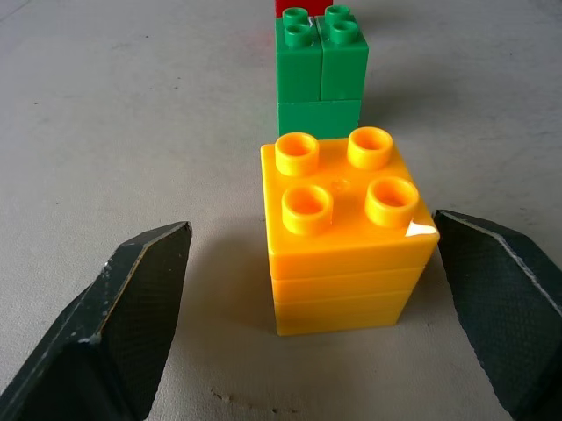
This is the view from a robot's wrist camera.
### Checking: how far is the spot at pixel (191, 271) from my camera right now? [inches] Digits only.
4.0

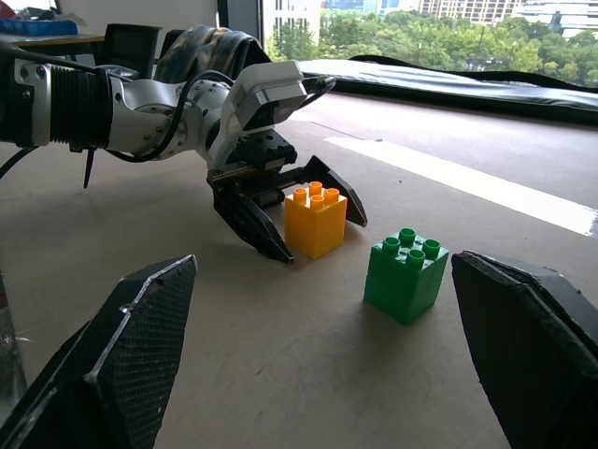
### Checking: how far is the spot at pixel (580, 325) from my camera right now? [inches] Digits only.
2.4

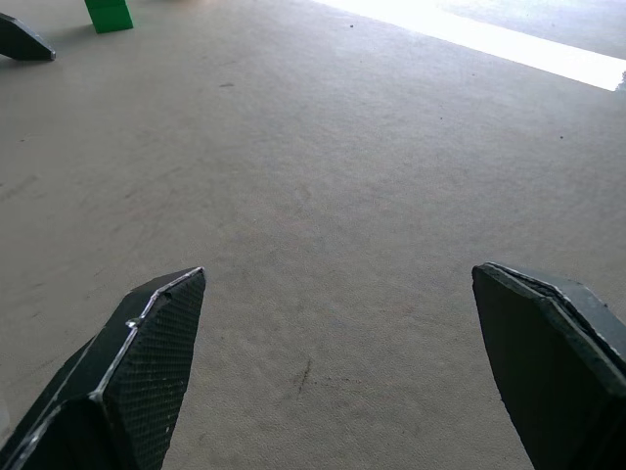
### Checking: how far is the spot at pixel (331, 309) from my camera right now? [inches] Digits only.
5.4

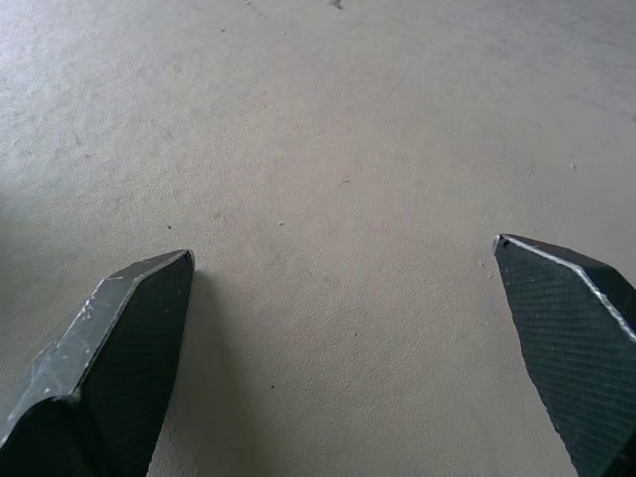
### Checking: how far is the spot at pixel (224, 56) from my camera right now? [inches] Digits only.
6.3

